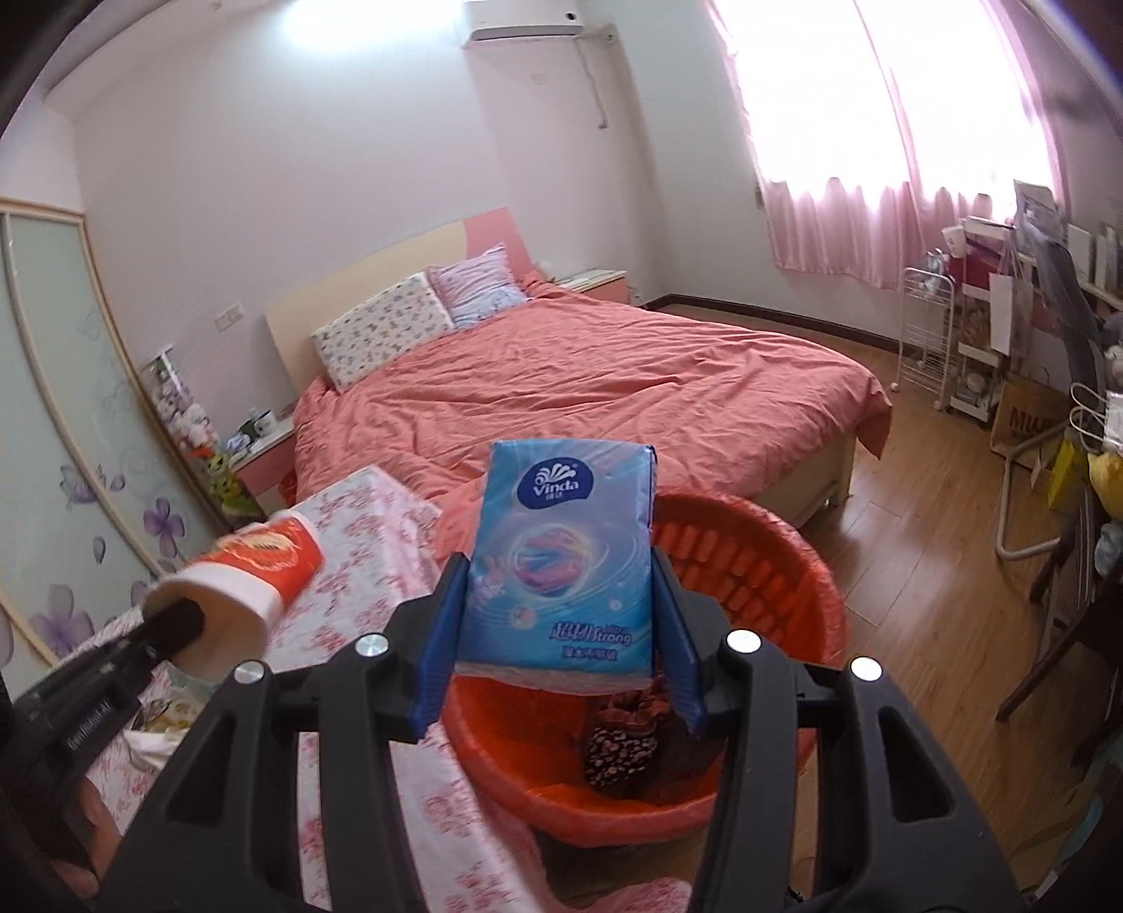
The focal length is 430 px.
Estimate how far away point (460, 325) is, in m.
2.062
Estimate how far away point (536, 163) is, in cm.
223.0
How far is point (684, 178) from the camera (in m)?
2.325
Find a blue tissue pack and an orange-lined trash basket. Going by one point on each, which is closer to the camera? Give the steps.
Blue tissue pack: pixel (559, 575), depth ≈ 10.4 cm
Orange-lined trash basket: pixel (516, 739), depth ≈ 27.2 cm
Comparison: 10.4 < 27.2
Closer to the camera: blue tissue pack
